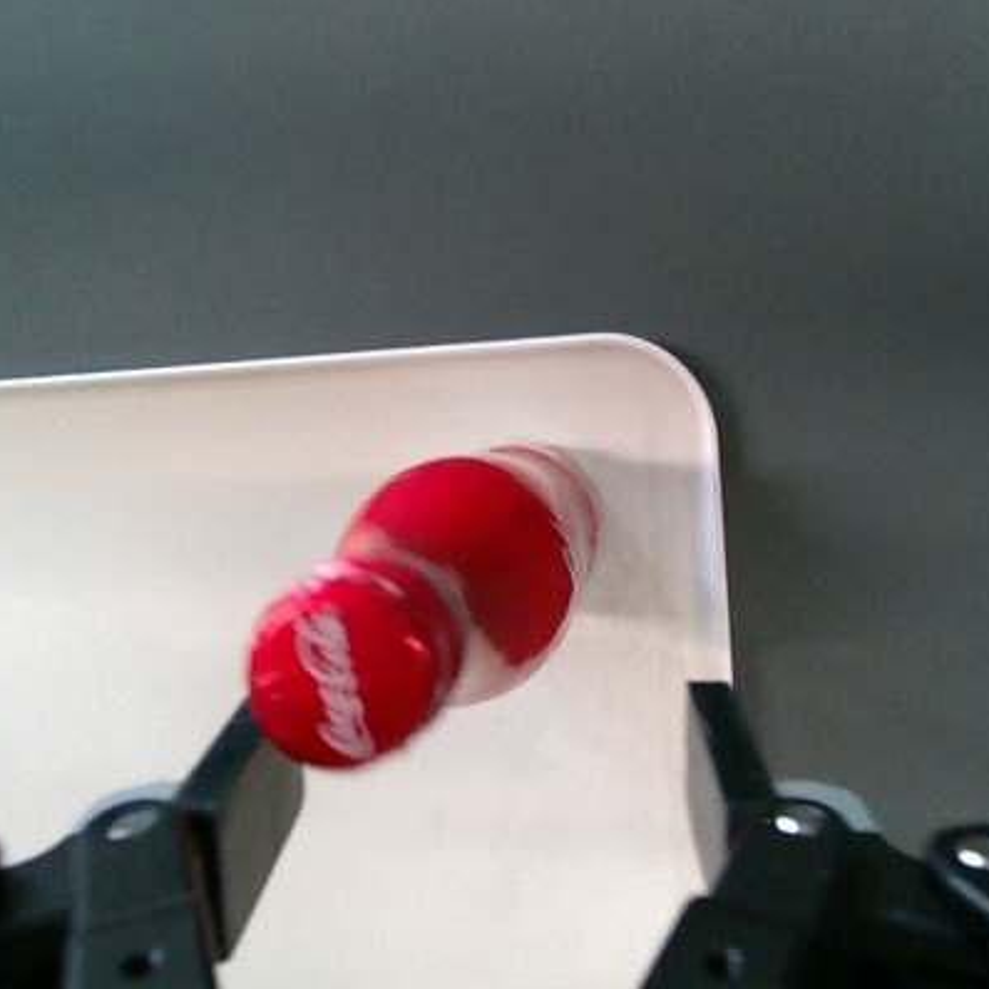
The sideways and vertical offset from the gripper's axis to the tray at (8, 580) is 7.4 inches to the left and 1.6 inches down.
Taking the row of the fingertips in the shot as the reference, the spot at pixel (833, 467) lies above it.
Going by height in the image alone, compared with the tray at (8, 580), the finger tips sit lower.
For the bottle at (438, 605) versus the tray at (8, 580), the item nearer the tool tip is the bottle.
